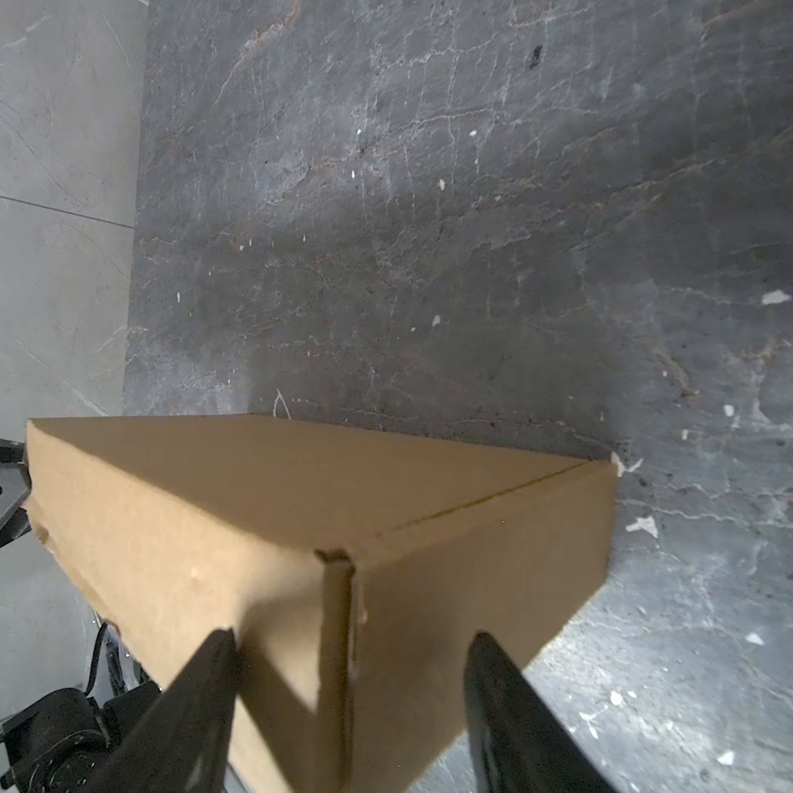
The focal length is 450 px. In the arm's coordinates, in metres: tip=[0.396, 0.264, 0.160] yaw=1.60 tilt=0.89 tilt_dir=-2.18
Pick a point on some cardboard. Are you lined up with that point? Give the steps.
Cardboard: pixel (363, 546)
Where the gripper would land if it went straight down: (346, 651)
Gap right in the image ≈ 0.012 m
Gap up in the image ≈ 0.024 m
Image right, in the arm's axes = (cos(yaw), sin(yaw)) = (cos(1.60), sin(1.60)) = (-0.029, 1.000)
Image up, in the arm's axes = (-sin(yaw), cos(yaw)) = (-1.000, -0.029)
Move = gap right × image right + gap up × image up = 0.012 × (-0.029, 1.000) + 0.024 × (-1.000, -0.029) = (-0.024, 0.011) m
Target = tip + move = (0.396, 0.264) + (-0.024, 0.011) = (0.372, 0.275) m
Length of the move = √((-0.024)² + 0.011²) = 0.026 m
Lined up (within 0.02 m)? 0.026 ≥ 0.02, so no
